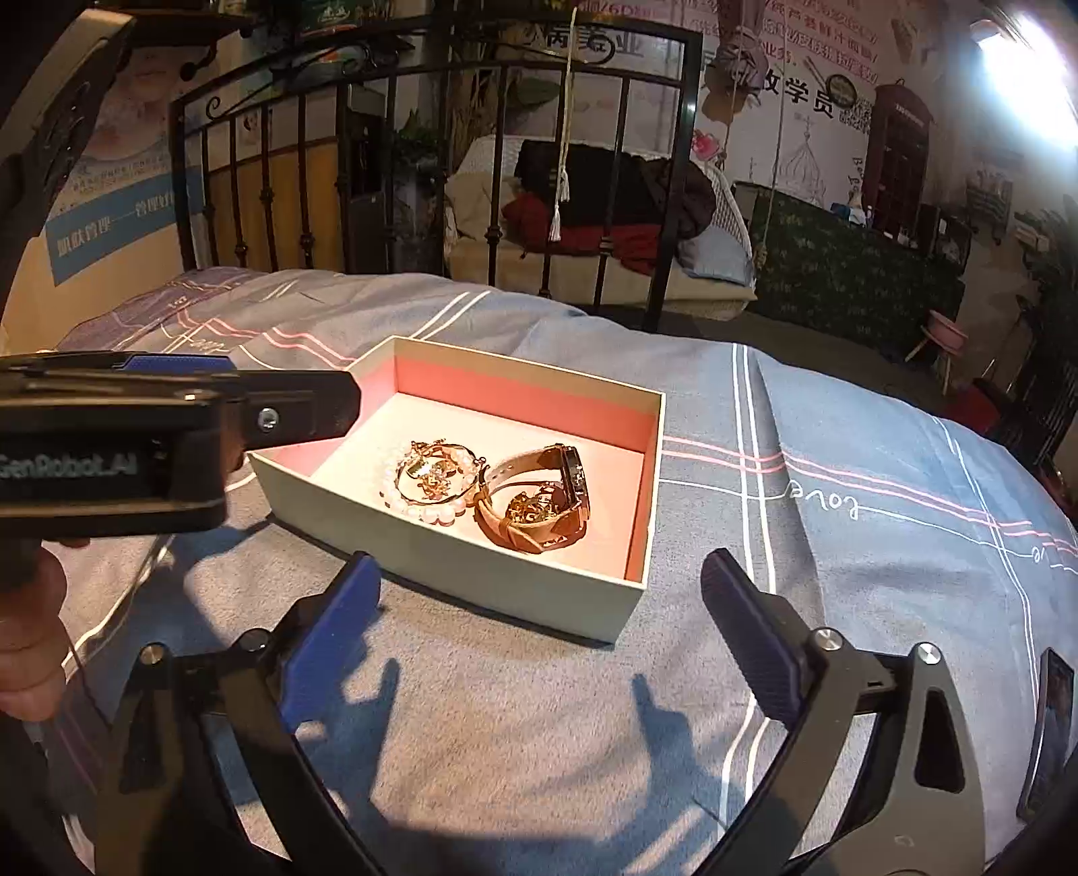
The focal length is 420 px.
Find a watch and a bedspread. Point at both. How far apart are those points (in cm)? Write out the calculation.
Watch: at (552, 518), depth ≈ 19.9 cm
Bedspread: at (477, 743), depth ≈ 12.3 cm
Offset across the image ≈ 8.0 cm
Depth offset = 19.9 - 12.3 = 7.6 cm
Total distance = √(offset across the image² + depth offset²) = √(8.0² + 7.6²) = 11.0 cm
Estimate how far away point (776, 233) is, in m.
1.76
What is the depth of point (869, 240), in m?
1.64
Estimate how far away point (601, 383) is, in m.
0.26
